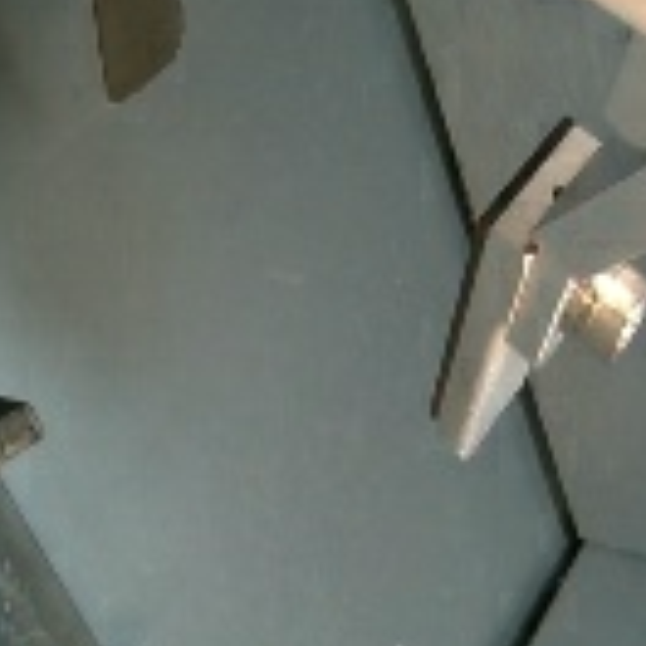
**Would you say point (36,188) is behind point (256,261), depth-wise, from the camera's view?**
no

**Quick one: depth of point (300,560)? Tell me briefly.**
28.5 cm from the camera.

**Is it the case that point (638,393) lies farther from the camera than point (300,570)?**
yes

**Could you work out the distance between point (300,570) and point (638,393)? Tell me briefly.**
~17.3 cm

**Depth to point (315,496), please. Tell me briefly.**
Roughly 28.9 cm.

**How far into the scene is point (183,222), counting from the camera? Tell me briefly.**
Estimated at 25.4 cm.

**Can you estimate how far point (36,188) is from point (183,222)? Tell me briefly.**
Looks like 5.1 cm.

